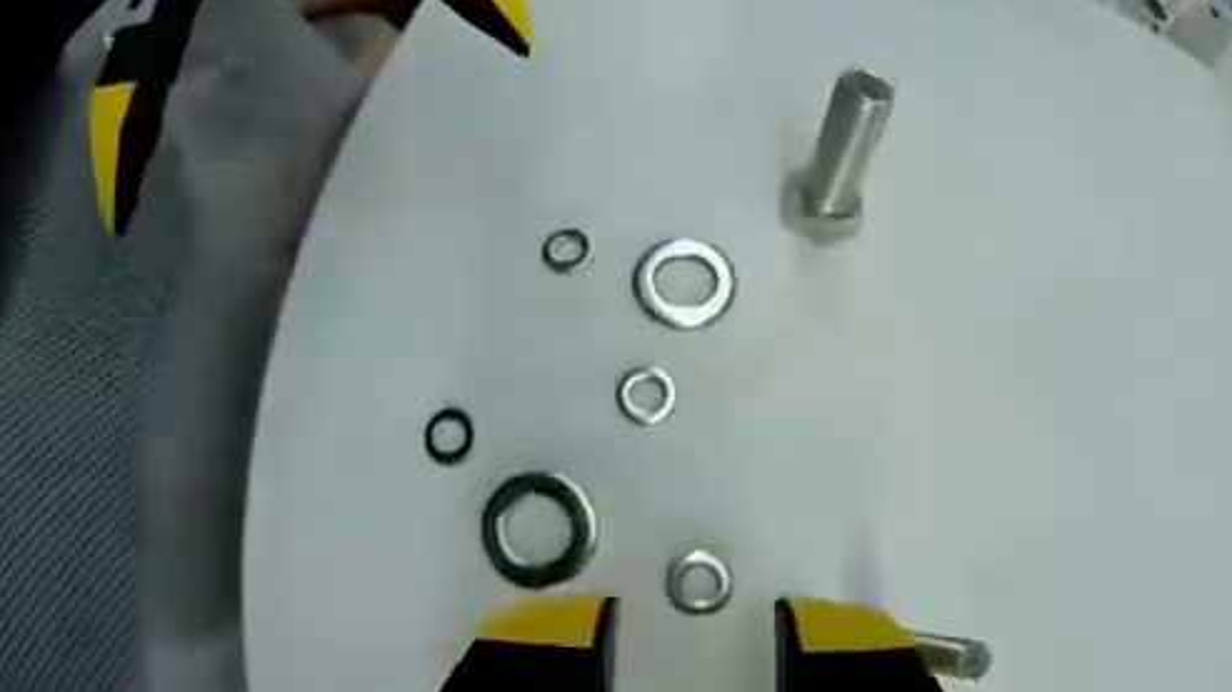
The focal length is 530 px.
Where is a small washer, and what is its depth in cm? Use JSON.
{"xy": [685, 318], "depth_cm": 17.8}
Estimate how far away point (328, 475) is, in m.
0.154
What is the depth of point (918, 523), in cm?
15.3
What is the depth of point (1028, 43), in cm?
28.5
